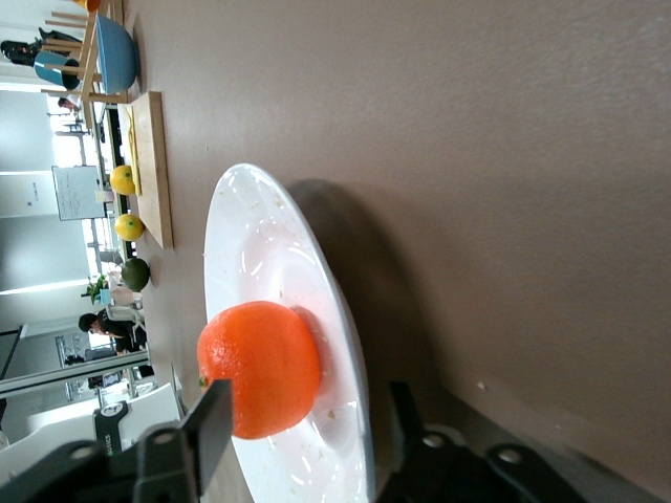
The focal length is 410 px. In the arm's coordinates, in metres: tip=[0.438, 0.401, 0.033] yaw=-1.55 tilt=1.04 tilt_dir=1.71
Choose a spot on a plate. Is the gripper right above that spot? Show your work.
Plate: pixel (264, 256)
Spot straight below the gripper: (385, 375)
Error right in the picture ~ -0.118 m
Error up in the picture ~ 0.033 m
Picture right, in the arm's axes = (cos(yaw), sin(yaw)) = (cos(-1.55), sin(-1.55)) = (0.021, -1.000)
Picture up, in the arm's axes = (-sin(yaw), cos(yaw)) = (1.000, 0.021)
Move = error right * picture right + error up * picture up = -0.118 * (0.021, -1.000) + 0.033 * (1.000, 0.021) = (0.031, 0.119) m
Goal = tip + move = (0.438, 0.401) + (0.031, 0.119) = (0.469, 0.520) m
Length of the move = sqrt(0.031**2 + 0.119**2) = 0.123 m
Lined up (within 0.02 m)? 0.123 >= 0.02, so no
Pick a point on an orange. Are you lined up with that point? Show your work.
Orange: pixel (257, 345)
Spot straight below the gripper: (385, 375)
Error right in the picture ~ -0.050 m
Error up in the picture ~ 0.005 m
Picture right, in the arm's axes = (cos(yaw), sin(yaw)) = (cos(-1.55), sin(-1.55)) = (0.021, -1.000)
Picture up, in the arm's axes = (-sin(yaw), cos(yaw)) = (1.000, 0.021)
Move = error right * picture right + error up * picture up = -0.050 * (0.021, -1.000) + 0.005 * (1.000, 0.021) = (0.004, 0.050) m
Goal = tip + move = (0.438, 0.401) + (0.004, 0.050) = (0.442, 0.451) m
Length of the move = sqrt(0.004**2 + 0.050**2) = 0.050 m
Lined up (within 0.02 m)? 0.050 >= 0.02, so no
